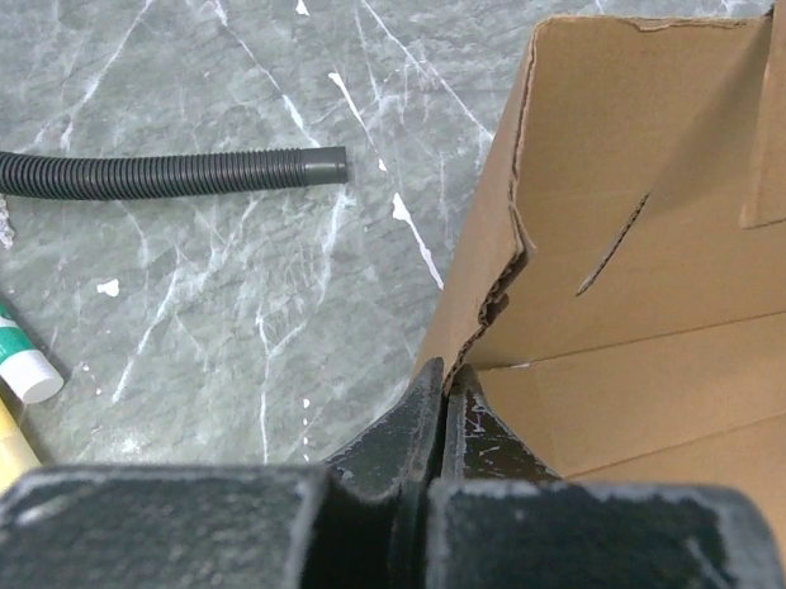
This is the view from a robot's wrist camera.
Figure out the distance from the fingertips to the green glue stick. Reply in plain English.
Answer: Roughly 0.258 metres.
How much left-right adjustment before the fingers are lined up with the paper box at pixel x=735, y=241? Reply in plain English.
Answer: 0.115 metres right, approximately.
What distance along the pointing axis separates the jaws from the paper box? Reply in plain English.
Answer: 0.087 metres more.
